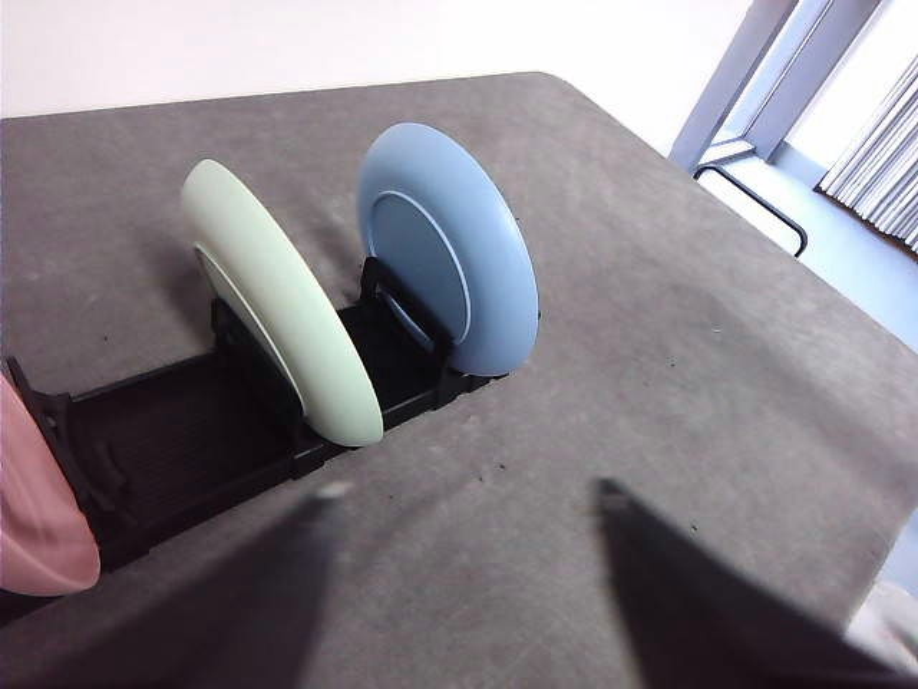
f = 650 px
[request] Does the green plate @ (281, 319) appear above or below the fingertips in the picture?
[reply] Above
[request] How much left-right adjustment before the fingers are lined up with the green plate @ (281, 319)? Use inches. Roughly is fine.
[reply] Left: 4 inches
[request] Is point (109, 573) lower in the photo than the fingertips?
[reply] Yes
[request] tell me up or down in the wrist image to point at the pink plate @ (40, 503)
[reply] Down
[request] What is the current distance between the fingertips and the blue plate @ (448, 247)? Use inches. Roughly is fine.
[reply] 12 inches
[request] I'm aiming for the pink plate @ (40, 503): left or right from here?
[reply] Left
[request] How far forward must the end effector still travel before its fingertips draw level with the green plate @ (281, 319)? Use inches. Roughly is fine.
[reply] 8 inches
